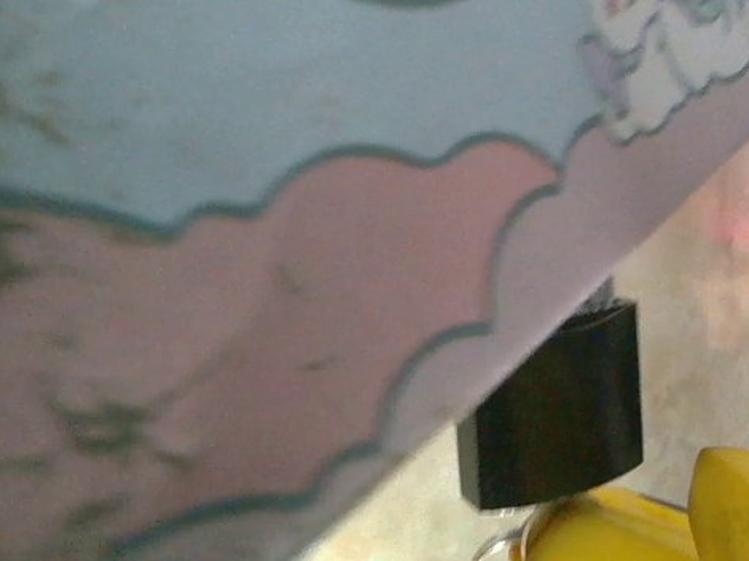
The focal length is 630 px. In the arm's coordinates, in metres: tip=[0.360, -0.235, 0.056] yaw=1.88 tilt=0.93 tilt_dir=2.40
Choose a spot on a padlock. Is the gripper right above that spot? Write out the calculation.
Padlock: at (561, 411)
Where the gripper would land: (289, 418)
Offset right in the image: about 0.014 m
Offset up in the image: about 0.008 m
Image right, in the arm's axes = (cos(yaw), sin(yaw)) = (cos(1.88), sin(1.88)) = (-0.304, 0.953)
Image up, in the arm's axes = (-sin(yaw), cos(yaw)) = (-0.953, -0.304)
Move = offset right * image right + offset up * image up = 0.014 * (-0.304, 0.953) + 0.008 * (-0.953, -0.304) = (-0.012, 0.011) m
Target = tip + move = (0.360, -0.235) + (-0.012, 0.011) = (0.348, -0.224) m
Length of the move = sqrt((-0.012)^2 + 0.011^2) = 0.016 m
Lined up (within 0.02 m)? 0.016 < 0.02, so yes
